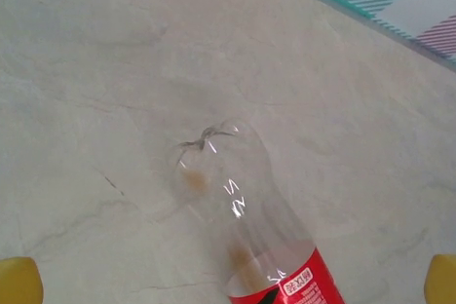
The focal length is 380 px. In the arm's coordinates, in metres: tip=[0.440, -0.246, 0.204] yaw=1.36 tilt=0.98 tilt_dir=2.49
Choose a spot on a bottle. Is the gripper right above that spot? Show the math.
Bottle: at (287, 302)
Going straight down, the gripper lands at: (72, 287)
Offset right in the image ≈ 0.111 m
Offset up in the image ≈ -0.009 m
Image right, in the arm's axes = (cos(yaw), sin(yaw)) = (cos(1.36), sin(1.36)) = (0.209, 0.978)
Image up, in the arm's axes = (-sin(yaw), cos(yaw)) = (-0.978, 0.209)
Move = offset right · image right + offset up · image up = 0.111 · (0.209, 0.978) + (-0.009) · (-0.978, 0.209) = (0.032, 0.107) m
Goal = tip + move = (0.440, -0.246) + (0.032, 0.107) = (0.472, -0.139) m
Distance to move = √(0.032² + 0.107²) = 0.112 m
Lined up (within 0.02 m)? 0.112 ≥ 0.02, so no
